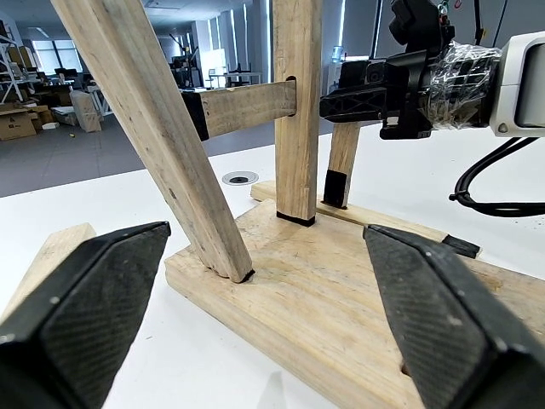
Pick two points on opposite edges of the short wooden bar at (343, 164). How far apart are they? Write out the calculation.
Physical size ≈ 2.4 cm
Endpoints: (329, 162), (352, 166)
Size in the image = √((352 − 329)² + (166 − 162)²) = 23 px
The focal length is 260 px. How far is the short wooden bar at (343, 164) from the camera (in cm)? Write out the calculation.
Depth = focal length × physical size / size in the image = 260 × 2.4 / 23 = 27.1 cm
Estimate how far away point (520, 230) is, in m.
0.273
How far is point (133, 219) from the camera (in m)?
0.308
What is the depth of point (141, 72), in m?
0.107
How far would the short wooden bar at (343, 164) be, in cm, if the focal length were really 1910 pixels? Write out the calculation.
Depth = focal length × physical size / size in the image = 1910 × 2.4 / 23 = 199.3 cm
